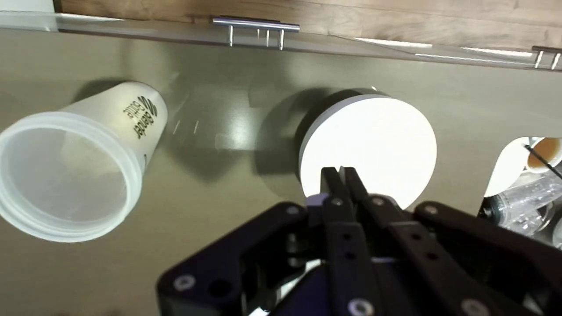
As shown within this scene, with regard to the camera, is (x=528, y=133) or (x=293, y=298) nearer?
(x=293, y=298)

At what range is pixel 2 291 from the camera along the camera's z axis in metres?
0.453

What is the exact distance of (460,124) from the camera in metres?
0.451

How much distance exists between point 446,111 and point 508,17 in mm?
1273

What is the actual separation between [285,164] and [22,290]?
0.414m

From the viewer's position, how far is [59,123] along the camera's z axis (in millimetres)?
203

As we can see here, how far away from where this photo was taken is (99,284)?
471mm

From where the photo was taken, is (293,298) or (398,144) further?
(398,144)

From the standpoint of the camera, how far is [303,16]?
123.4cm

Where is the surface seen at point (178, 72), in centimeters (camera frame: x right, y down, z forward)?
(-12.0, -9.9, 36.9)

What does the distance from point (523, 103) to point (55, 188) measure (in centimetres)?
56.0

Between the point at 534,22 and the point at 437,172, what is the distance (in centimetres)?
136.3

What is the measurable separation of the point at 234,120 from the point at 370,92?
17.7 cm

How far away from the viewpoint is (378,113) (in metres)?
0.356

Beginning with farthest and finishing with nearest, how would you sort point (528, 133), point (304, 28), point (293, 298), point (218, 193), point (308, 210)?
1. point (304, 28)
2. point (528, 133)
3. point (218, 193)
4. point (308, 210)
5. point (293, 298)

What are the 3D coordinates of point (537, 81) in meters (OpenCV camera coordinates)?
(0.347, -0.105, 0.440)

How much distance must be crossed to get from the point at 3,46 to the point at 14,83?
0.037m

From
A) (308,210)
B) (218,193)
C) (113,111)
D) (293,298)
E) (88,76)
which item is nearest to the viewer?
(293,298)

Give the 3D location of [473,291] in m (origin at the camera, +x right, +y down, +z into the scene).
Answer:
(0.043, 0.030, 0.072)

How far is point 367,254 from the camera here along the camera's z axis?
9.0 centimetres

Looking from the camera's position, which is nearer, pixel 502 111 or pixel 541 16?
pixel 502 111

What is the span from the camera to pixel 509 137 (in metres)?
0.470

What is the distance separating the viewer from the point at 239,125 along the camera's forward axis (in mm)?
406
